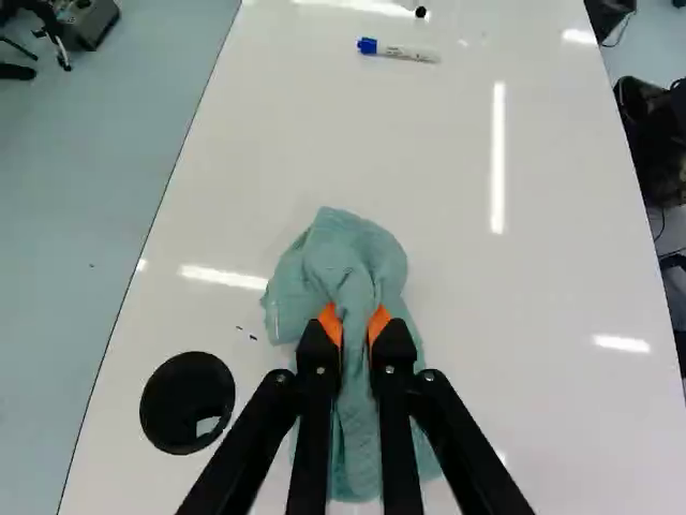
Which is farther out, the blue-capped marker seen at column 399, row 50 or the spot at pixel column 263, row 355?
the blue-capped marker seen at column 399, row 50
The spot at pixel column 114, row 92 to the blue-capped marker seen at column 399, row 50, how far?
1.774 meters
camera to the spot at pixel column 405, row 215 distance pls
0.306 meters
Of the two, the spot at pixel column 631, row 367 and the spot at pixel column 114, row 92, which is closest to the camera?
the spot at pixel column 631, row 367
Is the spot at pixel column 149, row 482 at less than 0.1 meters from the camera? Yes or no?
no
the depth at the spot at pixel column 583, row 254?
0.294 meters
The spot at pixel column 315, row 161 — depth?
0.326 meters
